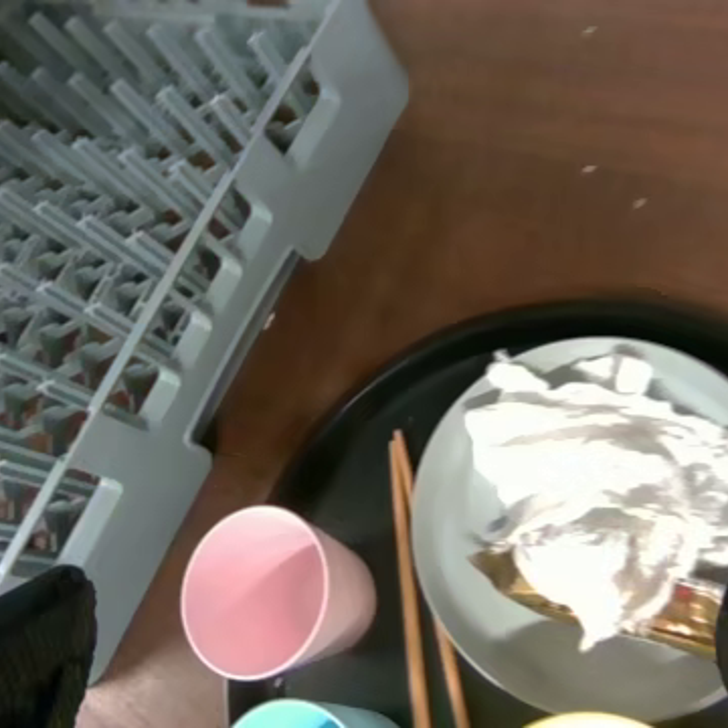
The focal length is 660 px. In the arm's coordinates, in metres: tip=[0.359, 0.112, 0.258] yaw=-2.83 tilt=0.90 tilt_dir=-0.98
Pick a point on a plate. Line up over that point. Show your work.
Plate: pixel (631, 678)
Spot straight below the gripper: (579, 644)
Gap right in the picture: about 0.023 m
Gap up in the picture: about -0.015 m
Picture right, in the arm's axes = (cos(yaw), sin(yaw)) = (cos(-2.83), sin(-2.83)) = (-0.952, -0.307)
Picture up, in the arm's axes = (-sin(yaw), cos(yaw)) = (0.307, -0.952)
Move = gap right * picture right + gap up * picture up = 0.023 * (-0.952, -0.307) + (-0.015) * (0.307, -0.952) = (-0.027, 0.007) m
Goal = tip + move = (0.359, 0.112) + (-0.027, 0.007) = (0.332, 0.119) m
Length of the move = sqrt((-0.027)^2 + 0.007^2) = 0.028 m
Lined up already (within 0.02 m)? 0.028 >= 0.02, so no
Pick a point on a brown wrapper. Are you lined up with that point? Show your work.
Brown wrapper: pixel (684, 623)
Spot straight below the gripper: (579, 644)
Gap right in the picture: about 0.047 m
Gap up in the picture: about 0.007 m
Picture right, in the arm's axes = (cos(yaw), sin(yaw)) = (cos(-2.83), sin(-2.83)) = (-0.952, -0.307)
Picture up, in the arm's axes = (-sin(yaw), cos(yaw)) = (0.307, -0.952)
Move = gap right * picture right + gap up * picture up = 0.047 * (-0.952, -0.307) + 0.007 * (0.307, -0.952) = (-0.043, -0.021) m
Goal = tip + move = (0.359, 0.112) + (-0.043, -0.021) = (0.316, 0.091) m
Length of the move = sqrt((-0.043)^2 + (-0.021)^2) = 0.048 m
Lined up (within 0.02 m)? 0.048 >= 0.02, so no
